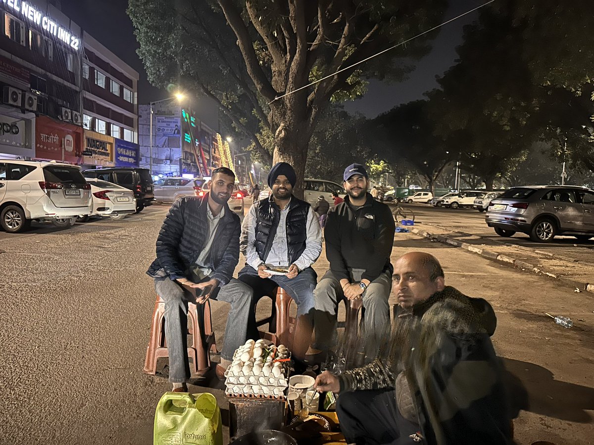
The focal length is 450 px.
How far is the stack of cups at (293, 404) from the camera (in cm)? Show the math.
Endpoints: (291, 390), (296, 415)
Actual span ≈ 17.2 cm
Span in pixels = √((296 − 291)² + (415 − 390)²) = 25 px
Depth = focal length × actual span ÷ span in pixels = 450 × 17.2 ÷ 25 = 309.6 cm
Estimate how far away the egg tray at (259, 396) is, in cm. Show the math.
Endpoints: (225, 395), (286, 398)
Actual span ≈ 36.9 cm
Span in pixels = √((286 − 225)² + (398 − 395)²) = 61 px
Depth = focal length × actual span ÷ span in pixels = 450 × 36.9 ÷ 61 = 272.2 cm
